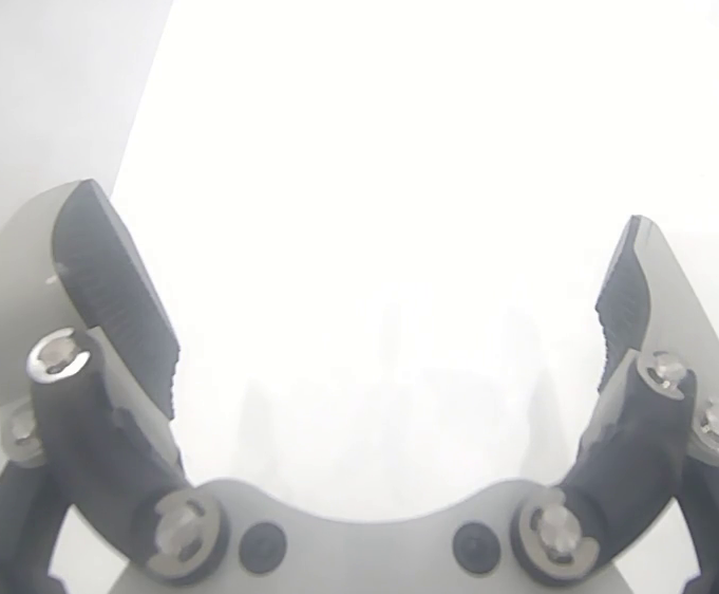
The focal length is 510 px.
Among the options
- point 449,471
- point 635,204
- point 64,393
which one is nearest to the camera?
point 64,393

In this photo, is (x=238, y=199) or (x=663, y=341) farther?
(x=238, y=199)

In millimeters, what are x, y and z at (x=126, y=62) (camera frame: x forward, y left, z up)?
(1407, 698, 684)

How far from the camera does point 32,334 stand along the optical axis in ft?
0.260

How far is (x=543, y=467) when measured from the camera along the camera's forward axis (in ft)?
0.651

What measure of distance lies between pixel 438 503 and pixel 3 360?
0.161 meters

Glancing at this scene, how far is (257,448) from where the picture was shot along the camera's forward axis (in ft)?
0.719

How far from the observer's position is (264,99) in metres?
0.300

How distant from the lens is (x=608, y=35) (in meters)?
0.277

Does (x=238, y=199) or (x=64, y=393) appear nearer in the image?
(x=64, y=393)

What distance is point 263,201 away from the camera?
26.9cm

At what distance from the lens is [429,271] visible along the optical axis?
0.778 feet

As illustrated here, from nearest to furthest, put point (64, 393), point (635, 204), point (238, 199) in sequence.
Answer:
point (64, 393) → point (635, 204) → point (238, 199)

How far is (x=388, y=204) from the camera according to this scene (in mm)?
255

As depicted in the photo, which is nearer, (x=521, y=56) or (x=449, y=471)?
(x=449, y=471)

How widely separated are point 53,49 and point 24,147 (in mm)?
409

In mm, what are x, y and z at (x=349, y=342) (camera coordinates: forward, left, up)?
(231, 4, -20)

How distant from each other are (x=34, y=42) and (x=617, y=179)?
1.914m

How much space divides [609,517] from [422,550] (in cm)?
2.4

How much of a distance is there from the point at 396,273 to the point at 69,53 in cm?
171.1

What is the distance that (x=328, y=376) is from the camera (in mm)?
226

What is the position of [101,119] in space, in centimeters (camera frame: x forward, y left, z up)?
(132.8, 70.8, 47.6)

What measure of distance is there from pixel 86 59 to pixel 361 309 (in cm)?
164.1
